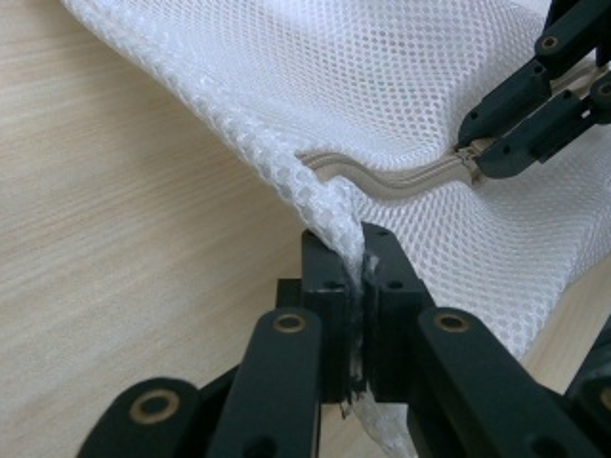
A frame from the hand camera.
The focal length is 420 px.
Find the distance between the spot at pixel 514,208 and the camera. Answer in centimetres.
Roughly 17.6 cm from the viewpoint.
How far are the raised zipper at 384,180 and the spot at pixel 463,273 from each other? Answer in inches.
My estimate is 1.6 in.
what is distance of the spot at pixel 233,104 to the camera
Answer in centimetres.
Estimated at 10.9 cm.
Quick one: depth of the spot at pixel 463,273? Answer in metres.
Approximately 0.140 m.
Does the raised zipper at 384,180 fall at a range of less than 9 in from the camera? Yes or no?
Yes
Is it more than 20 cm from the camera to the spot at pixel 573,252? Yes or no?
No
